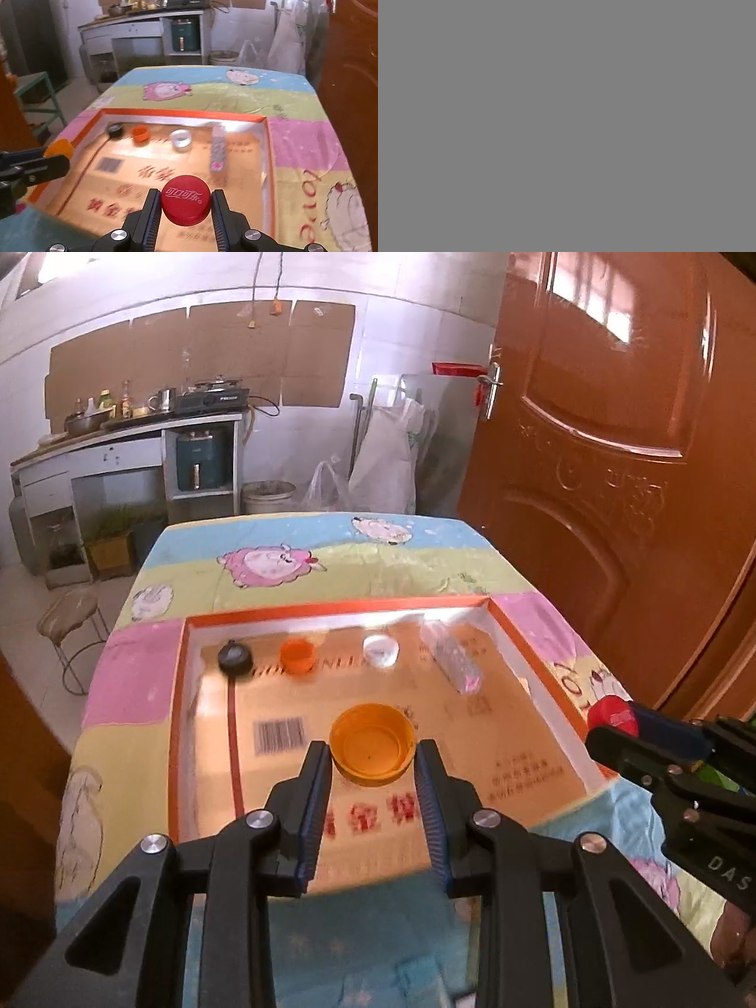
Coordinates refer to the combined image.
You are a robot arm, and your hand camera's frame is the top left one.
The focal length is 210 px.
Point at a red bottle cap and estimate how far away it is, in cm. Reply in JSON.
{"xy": [186, 204], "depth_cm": 11.3}
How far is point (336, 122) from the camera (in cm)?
70.7
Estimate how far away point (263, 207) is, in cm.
22.3
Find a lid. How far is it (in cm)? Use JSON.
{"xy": [271, 166], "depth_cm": 23.3}
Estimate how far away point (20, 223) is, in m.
0.212
